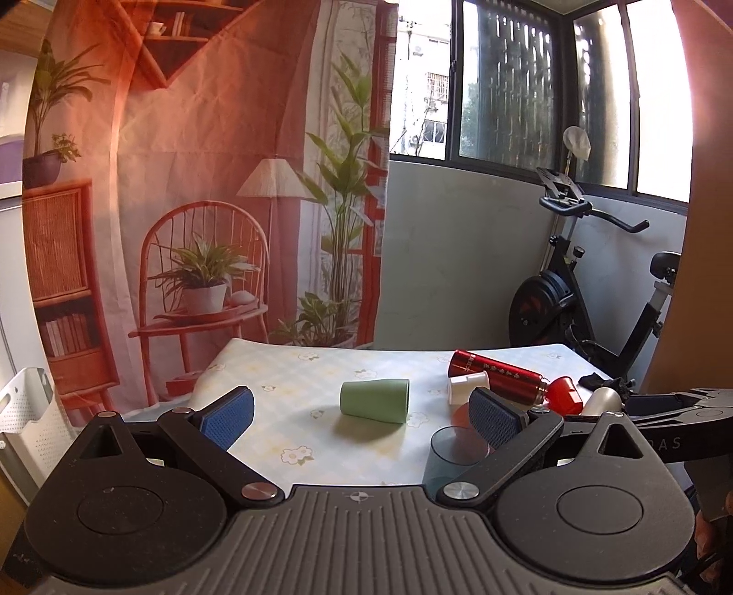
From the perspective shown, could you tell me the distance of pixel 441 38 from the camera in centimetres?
138.5

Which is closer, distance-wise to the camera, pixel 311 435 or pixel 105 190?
pixel 311 435

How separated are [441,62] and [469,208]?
83.0 cm

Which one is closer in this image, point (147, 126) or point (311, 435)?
point (311, 435)

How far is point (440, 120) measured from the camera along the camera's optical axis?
1549 mm

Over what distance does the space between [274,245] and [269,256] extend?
0.04m

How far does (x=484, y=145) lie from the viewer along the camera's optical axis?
1.63m

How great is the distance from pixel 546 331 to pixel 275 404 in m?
1.27

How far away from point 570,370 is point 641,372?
0.59 metres

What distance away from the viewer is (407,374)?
2.197ft

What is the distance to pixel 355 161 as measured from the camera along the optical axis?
3.704 feet

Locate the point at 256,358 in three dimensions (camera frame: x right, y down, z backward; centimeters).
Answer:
(-21.7, 10.1, -68.5)

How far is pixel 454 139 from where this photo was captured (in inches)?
61.80

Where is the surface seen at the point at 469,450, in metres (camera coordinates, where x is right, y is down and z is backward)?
(0.112, 0.145, -0.320)

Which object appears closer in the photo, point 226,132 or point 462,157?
point 226,132

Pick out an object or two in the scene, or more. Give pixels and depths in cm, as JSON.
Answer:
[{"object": "green cup", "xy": [374, 402], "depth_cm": 49.9}, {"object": "exercise bike", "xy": [568, 281], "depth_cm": 126.1}]

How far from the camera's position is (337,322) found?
1298 mm

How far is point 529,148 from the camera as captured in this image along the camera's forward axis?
171.2 cm
